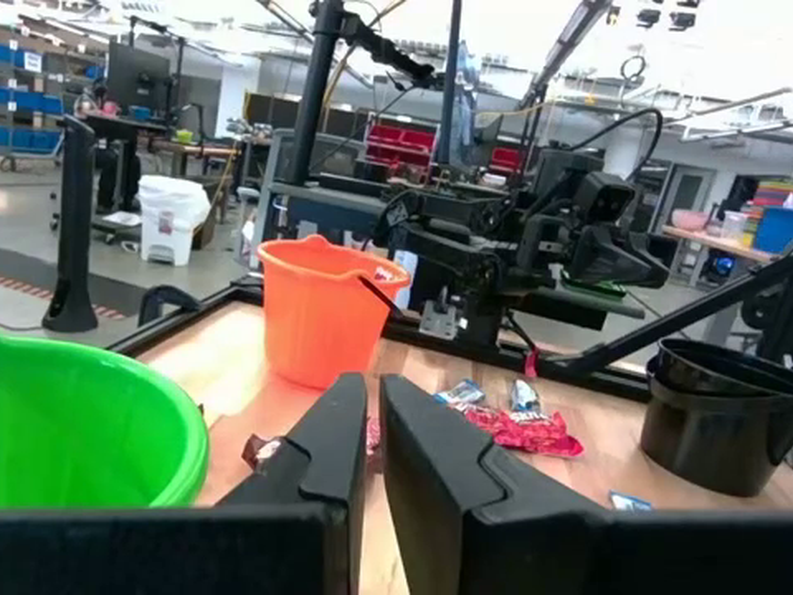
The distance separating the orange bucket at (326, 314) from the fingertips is 42.3 cm.
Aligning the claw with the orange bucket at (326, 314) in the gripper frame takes 1.1 cm to the left and 13.7 cm down.
